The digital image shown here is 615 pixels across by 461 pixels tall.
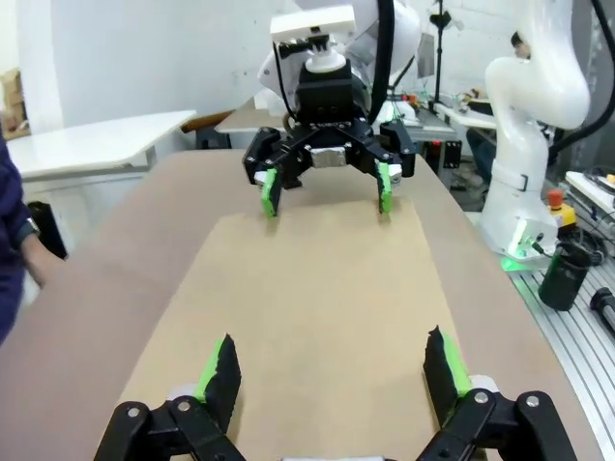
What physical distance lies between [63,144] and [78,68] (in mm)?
761

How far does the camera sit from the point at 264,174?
297mm

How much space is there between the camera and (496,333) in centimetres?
31.2

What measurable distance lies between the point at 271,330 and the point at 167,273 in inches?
10.35

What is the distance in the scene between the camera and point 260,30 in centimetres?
271.5

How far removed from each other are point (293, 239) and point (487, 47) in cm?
345.6

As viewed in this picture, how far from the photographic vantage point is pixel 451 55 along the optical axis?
9.107ft

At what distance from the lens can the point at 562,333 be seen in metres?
0.468

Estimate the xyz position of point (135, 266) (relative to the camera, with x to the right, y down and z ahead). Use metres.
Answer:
(-0.219, 0.045, 0.411)

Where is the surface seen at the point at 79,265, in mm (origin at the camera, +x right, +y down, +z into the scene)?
(-312, 46, 409)

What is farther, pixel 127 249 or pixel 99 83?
pixel 99 83

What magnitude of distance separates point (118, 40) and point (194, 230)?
2.018m

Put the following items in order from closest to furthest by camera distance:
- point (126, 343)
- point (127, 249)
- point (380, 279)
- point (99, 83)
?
point (380, 279) → point (126, 343) → point (127, 249) → point (99, 83)

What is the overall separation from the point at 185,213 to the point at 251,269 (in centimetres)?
33.1

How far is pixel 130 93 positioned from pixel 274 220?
7.287ft

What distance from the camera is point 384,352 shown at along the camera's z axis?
0.521 ft

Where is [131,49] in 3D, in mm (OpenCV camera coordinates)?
(-1172, -1208, 1914)

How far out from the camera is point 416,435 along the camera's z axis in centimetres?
11.8

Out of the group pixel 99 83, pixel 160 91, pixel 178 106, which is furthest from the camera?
pixel 178 106

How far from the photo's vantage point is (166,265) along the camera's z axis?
0.413 m

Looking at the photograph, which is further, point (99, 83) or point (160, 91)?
point (160, 91)

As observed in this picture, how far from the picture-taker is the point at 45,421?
212mm

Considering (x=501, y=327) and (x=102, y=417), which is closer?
(x=102, y=417)
